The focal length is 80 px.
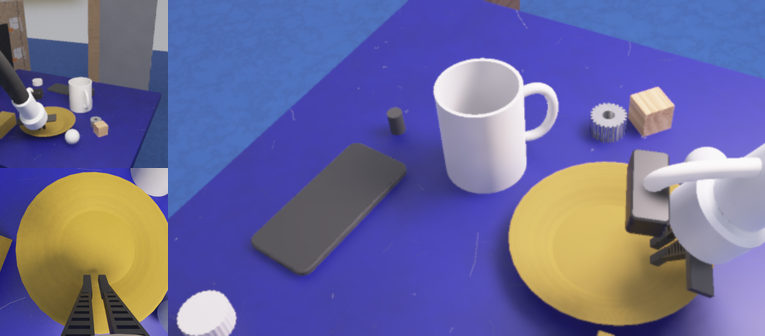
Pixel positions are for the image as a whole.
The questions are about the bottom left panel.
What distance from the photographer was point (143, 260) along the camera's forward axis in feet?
0.369

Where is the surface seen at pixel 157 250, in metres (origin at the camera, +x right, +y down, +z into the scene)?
(0.097, -0.002, 0.110)

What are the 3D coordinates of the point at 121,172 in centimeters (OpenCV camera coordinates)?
(6.1, -13.0, 13.7)

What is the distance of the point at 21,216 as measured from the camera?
0.109 metres

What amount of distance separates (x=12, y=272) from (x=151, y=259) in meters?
0.174

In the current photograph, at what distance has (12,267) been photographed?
100 mm

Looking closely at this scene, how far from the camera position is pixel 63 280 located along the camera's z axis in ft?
0.319

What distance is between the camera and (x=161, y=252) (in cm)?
10.7

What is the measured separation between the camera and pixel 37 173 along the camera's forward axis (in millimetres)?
119

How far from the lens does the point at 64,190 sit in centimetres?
10.1

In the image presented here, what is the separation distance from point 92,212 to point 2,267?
132 millimetres

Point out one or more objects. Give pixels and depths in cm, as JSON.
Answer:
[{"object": "plate", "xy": [94, 245], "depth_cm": 11.2}]

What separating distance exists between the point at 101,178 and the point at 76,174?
0.032 meters

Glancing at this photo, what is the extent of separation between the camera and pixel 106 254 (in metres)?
0.112

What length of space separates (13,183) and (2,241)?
0.281 ft
